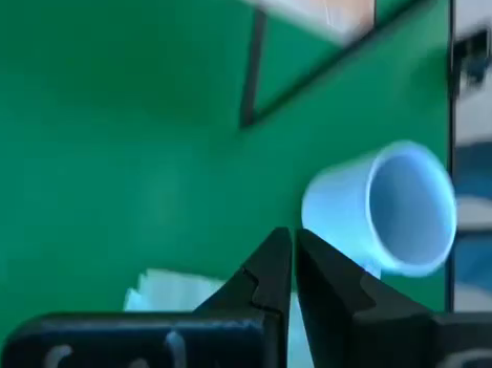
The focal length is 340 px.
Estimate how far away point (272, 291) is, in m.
0.064
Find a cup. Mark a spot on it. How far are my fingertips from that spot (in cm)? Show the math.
Where the fingertips would meet: at (293, 242), depth ≈ 11.0 cm
Cup: at (379, 209), depth ≈ 29.7 cm
Ahead = object depth − fingertip depth = 29.7 − 11.0 = 18.7 cm
Right of the fingertips ≈ 9.3 cm
Down from the fingertips ≈ 0.4 cm
Total distance = √(ahead² + right² + down²) = √(18.7² + 9.3² + 0.4²) = 20.9 cm
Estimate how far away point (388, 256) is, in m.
0.216
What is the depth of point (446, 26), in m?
0.428
